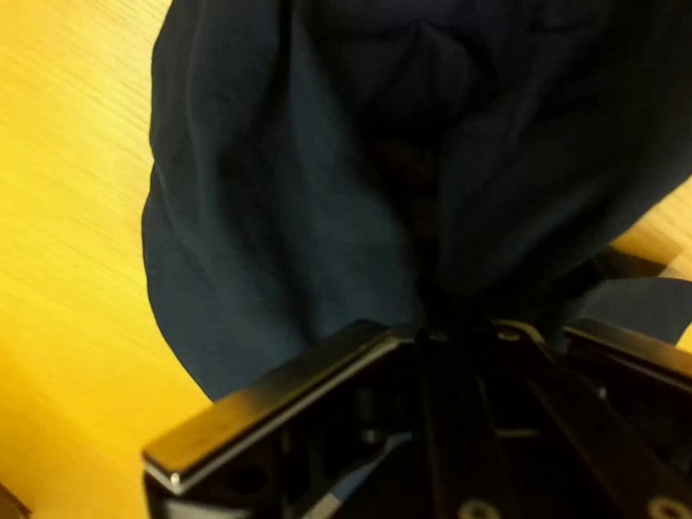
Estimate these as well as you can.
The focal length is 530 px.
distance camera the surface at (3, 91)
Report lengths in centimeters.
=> 29.1 cm
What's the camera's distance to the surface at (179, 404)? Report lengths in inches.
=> 16.1 in
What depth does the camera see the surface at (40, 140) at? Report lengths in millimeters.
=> 304 mm
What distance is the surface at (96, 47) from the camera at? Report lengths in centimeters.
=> 27.0 cm
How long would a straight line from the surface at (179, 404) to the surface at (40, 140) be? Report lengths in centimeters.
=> 21.2 cm
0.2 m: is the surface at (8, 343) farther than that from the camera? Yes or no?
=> yes
